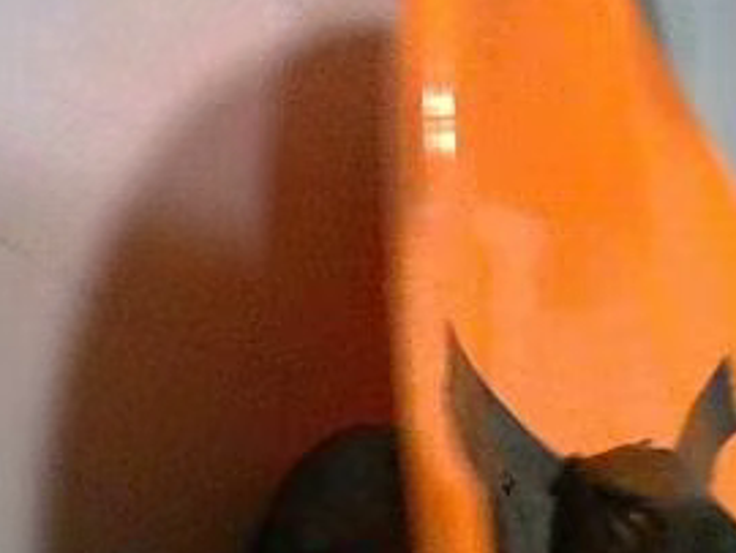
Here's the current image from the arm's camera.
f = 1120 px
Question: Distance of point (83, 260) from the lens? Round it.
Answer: ~9 cm

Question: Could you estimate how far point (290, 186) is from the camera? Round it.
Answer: ~12 cm

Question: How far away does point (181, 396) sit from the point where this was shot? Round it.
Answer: ~10 cm

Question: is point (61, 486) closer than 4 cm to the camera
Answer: no

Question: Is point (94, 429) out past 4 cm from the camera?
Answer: yes

